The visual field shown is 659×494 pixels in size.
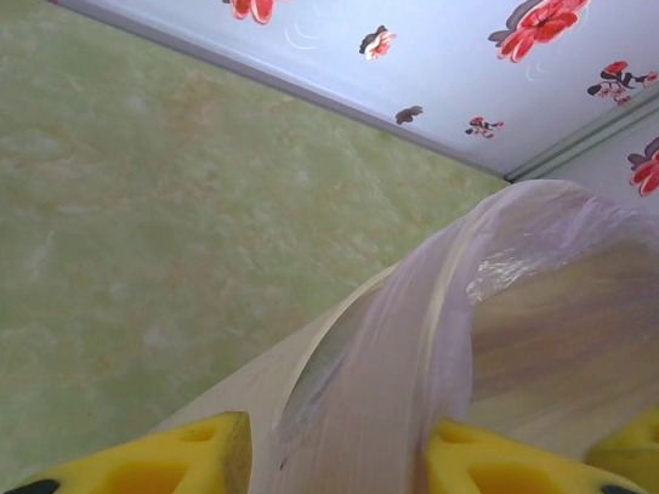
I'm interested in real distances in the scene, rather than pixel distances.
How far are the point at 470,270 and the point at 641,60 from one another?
73.3 cm

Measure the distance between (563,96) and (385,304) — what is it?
28.76 inches

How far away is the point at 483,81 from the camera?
25.80 inches

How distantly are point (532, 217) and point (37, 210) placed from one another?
339 millimetres

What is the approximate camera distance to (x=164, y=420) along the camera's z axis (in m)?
0.335

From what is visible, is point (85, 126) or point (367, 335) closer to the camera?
point (367, 335)

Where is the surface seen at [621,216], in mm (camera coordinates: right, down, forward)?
(108, -11, 178)

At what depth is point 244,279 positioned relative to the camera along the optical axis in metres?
0.429

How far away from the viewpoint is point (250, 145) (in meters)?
0.505

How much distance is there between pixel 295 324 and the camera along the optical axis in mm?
444

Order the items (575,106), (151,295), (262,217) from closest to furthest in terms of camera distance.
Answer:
(151,295) < (262,217) < (575,106)

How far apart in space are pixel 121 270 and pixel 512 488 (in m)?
0.349

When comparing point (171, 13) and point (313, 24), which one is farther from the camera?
point (313, 24)

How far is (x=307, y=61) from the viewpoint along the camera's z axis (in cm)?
56.9

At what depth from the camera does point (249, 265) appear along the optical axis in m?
0.440

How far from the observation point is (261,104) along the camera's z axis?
542 mm

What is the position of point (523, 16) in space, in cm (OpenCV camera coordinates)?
(22.8, -27.1, 56.6)

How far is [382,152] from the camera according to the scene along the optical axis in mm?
651

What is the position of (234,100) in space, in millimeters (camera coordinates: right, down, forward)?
(-103, -160, 519)

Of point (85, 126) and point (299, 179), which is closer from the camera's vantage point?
point (85, 126)

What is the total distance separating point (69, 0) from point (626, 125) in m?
0.778

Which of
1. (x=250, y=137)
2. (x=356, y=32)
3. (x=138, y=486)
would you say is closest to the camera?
(x=138, y=486)

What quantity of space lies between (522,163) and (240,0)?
1.907 ft
